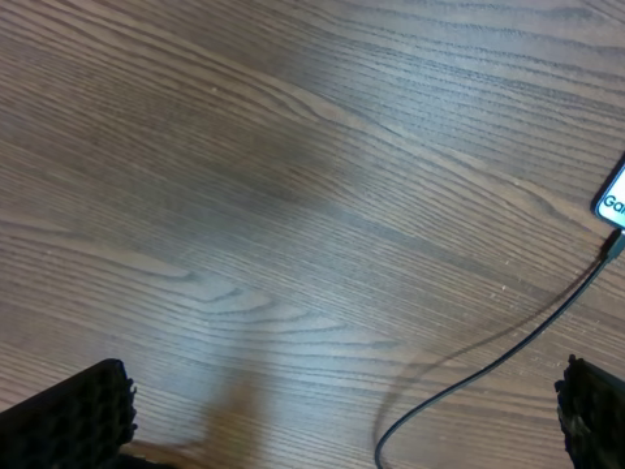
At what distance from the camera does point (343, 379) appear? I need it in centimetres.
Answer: 38 centimetres
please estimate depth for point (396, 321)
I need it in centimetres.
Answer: 36 centimetres
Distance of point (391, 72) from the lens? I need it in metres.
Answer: 0.29 metres
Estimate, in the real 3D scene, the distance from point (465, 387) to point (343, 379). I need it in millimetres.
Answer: 112 millimetres
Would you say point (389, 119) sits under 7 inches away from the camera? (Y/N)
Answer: N
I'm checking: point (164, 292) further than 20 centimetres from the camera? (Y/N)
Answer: Y
